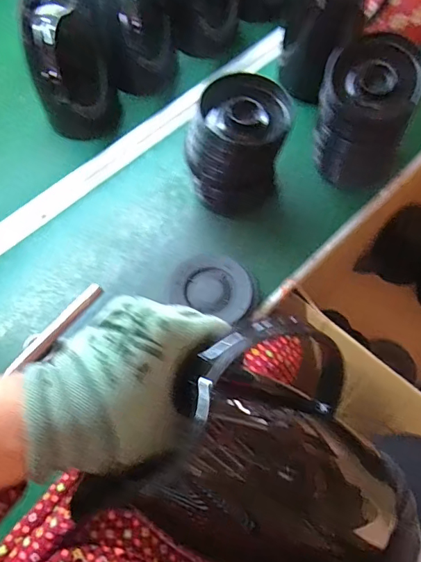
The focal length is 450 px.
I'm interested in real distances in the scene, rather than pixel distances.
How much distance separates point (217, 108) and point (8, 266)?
37.0 centimetres

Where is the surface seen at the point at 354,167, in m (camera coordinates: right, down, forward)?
(0.219, -0.172, 0.682)

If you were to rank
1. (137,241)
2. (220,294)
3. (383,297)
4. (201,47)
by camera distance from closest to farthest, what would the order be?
(220,294), (137,241), (201,47), (383,297)

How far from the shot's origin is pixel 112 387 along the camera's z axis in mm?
227

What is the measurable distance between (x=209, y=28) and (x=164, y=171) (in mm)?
298

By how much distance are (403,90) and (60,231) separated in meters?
0.517

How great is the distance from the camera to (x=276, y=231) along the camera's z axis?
0.697 metres

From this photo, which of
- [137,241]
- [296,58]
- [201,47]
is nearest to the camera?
[137,241]

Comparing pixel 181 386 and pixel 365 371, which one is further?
pixel 365 371

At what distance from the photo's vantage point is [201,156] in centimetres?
60.4

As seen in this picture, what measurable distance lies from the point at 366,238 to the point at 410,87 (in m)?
0.441

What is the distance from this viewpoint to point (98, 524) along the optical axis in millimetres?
403

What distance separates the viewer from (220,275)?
61.7cm

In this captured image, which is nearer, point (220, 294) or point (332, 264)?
point (220, 294)

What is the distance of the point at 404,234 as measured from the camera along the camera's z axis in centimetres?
108.9

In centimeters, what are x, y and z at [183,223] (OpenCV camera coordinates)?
(-4.1, -8.7, 67.8)

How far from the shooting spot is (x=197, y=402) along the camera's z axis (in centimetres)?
22.6

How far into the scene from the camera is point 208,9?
2.568ft

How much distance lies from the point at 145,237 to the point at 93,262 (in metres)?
0.084

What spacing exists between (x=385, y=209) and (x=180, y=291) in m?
0.560

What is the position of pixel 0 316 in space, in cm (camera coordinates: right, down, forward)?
(-28.8, 4.8, 61.4)

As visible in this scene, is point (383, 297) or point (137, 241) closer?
point (137, 241)

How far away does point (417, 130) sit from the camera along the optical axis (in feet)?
2.954
